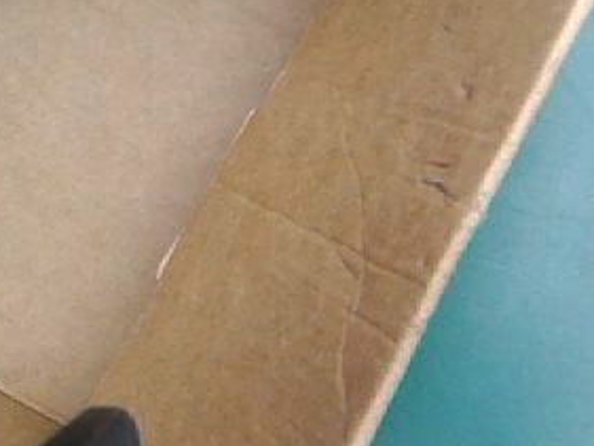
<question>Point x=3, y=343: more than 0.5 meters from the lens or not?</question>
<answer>nope</answer>
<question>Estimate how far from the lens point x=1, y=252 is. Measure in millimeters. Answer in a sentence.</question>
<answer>Point x=1, y=252 lies at roughly 326 millimeters from the camera.</answer>
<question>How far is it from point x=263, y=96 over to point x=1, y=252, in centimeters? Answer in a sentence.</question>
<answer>A string stretched from point x=263, y=96 to point x=1, y=252 would measure 9.3 centimeters.</answer>
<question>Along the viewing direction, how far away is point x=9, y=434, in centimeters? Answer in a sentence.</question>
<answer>Along the camera's viewing axis, point x=9, y=434 is 29.8 centimeters out.</answer>
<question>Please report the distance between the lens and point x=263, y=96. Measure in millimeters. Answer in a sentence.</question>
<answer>Point x=263, y=96 sits 320 millimeters from the camera.</answer>
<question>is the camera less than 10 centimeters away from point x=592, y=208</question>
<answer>nope</answer>
